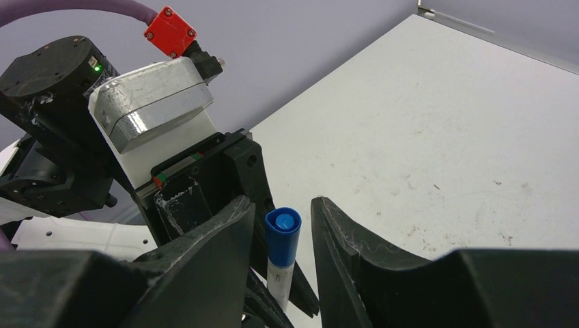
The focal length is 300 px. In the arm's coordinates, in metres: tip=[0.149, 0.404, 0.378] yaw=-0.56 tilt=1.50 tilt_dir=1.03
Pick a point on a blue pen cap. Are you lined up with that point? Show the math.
Blue pen cap: pixel (282, 219)
Where the gripper would land, going straight down: (362, 316)
Offset right in the picture ≈ 0.005 m (measured parallel to the ground, though from here the point appears left of the landing spot)
Offset up in the picture ≈ -0.018 m (measured parallel to the ground, though from here the point appears above the landing spot)
Picture right, in the arm's axes = (cos(yaw), sin(yaw)) = (cos(-0.56), sin(-0.56)) = (0.847, -0.531)
Picture up, in the arm's axes = (-sin(yaw), cos(yaw)) = (0.531, 0.847)
Move = offset right × picture right + offset up × picture up = 0.005 × (0.847, -0.531) + (-0.018) × (0.531, 0.847) = (-0.005, -0.018) m
Target = tip + move = (0.149, 0.404) + (-0.005, -0.018) = (0.144, 0.386) m
Distance to move = √((-0.005)² + (-0.018)²) = 0.019 m
Lined up (within 0.02 m)? 0.019 < 0.02, so yes
